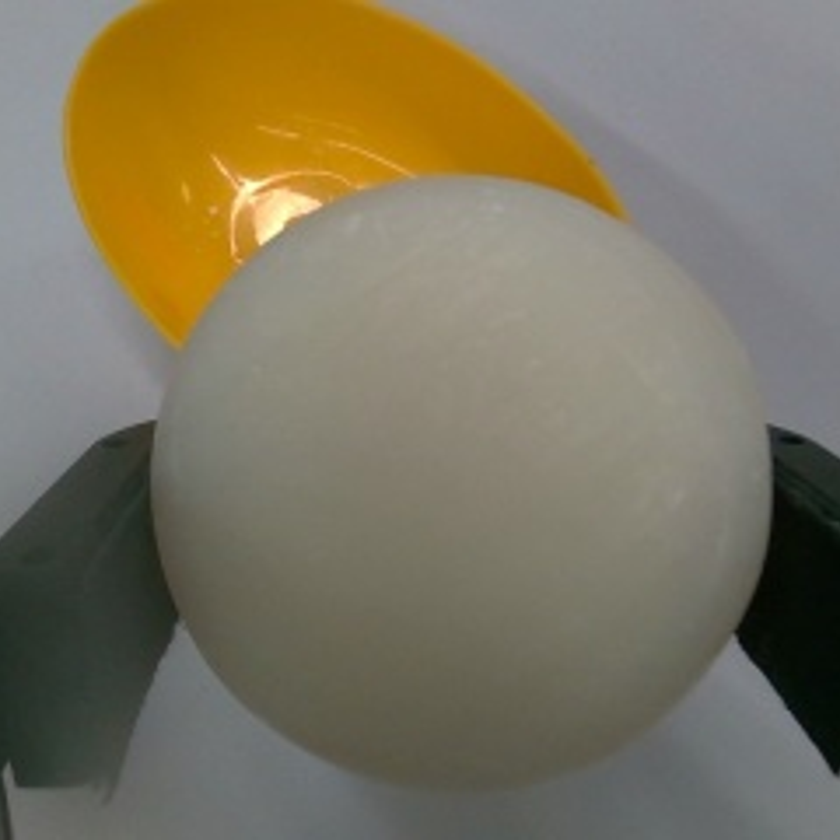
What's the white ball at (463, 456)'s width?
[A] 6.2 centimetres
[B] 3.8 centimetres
A
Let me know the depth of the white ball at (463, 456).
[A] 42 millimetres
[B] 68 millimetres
B
